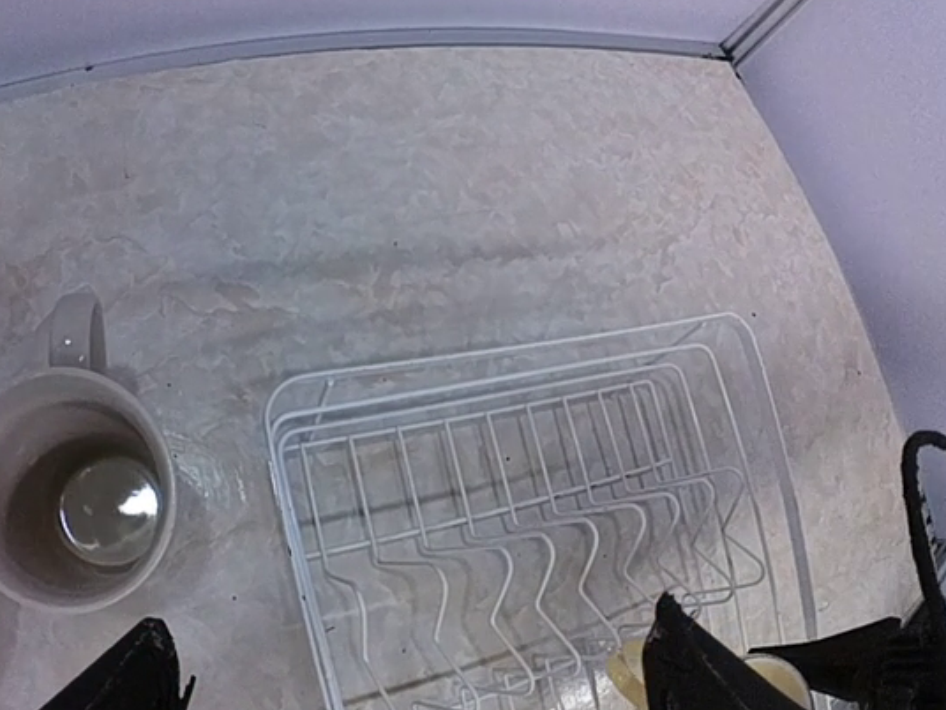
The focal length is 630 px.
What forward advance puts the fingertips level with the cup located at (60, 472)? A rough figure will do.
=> That'd be 178 mm.
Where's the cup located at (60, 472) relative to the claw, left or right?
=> It's left for the cup located at (60, 472).
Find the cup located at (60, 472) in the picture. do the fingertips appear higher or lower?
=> The fingertips are lower in the picture.
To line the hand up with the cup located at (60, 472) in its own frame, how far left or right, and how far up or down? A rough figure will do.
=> Shift 187 mm left and 109 mm down.
